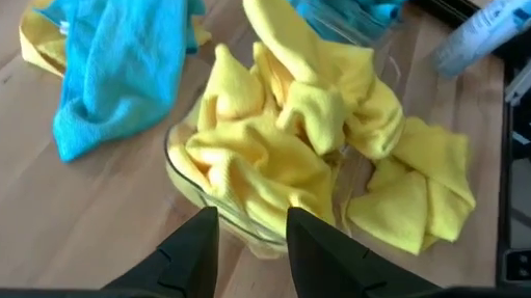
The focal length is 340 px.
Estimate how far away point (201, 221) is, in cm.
9.2
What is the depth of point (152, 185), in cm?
34.7
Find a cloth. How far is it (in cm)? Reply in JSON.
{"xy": [416, 206], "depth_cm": 39.8}
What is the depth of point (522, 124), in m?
0.695
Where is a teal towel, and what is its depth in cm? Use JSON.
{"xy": [125, 14], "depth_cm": 35.9}
